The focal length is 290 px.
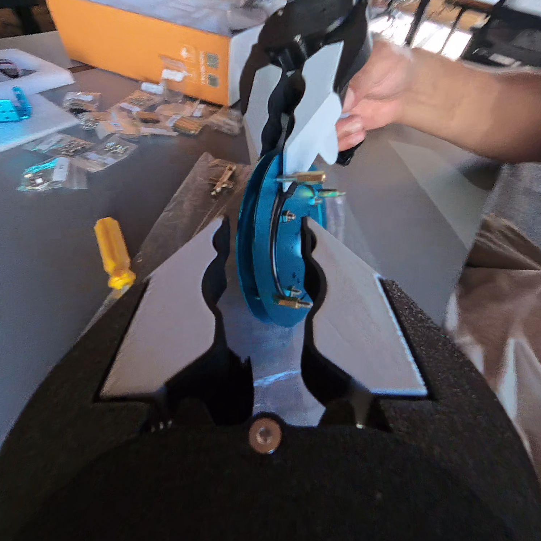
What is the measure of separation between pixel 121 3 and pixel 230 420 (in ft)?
1.996

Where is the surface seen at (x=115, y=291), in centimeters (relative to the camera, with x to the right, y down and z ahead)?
(-11.9, 1.4, 22.4)

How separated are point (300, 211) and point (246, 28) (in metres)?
0.457

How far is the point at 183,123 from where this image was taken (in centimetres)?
36.4

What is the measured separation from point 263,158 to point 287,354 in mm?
136

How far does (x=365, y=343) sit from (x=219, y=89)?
0.426m

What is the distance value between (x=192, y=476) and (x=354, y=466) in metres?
0.026

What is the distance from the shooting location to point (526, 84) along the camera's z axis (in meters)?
0.289

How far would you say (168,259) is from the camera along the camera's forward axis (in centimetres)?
10.2

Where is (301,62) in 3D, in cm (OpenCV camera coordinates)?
(2.2, -15.1, 19.7)

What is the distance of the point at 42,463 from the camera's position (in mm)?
54

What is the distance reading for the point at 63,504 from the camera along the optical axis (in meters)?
0.047

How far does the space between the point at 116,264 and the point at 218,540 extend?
21.5 cm

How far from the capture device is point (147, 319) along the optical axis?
8.0 centimetres

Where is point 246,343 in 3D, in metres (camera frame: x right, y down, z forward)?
(-0.018, 0.051, 0.216)

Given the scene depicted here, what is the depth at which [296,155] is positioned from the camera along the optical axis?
0.533 feet

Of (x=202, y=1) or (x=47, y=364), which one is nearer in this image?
(x=47, y=364)

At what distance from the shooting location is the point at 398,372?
0.225 ft

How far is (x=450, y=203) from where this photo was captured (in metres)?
0.346
